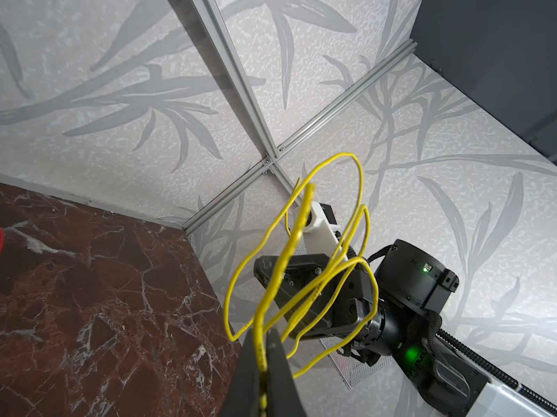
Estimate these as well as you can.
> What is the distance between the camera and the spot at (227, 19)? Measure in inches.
15.5 inches, roughly.
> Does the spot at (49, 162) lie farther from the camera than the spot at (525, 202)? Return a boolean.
False
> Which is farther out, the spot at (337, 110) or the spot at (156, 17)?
The spot at (337, 110) is deeper.
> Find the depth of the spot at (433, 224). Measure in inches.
Approximately 27.4 inches.
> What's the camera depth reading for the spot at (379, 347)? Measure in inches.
10.4 inches.
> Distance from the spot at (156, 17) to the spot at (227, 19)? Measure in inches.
~4.7 inches
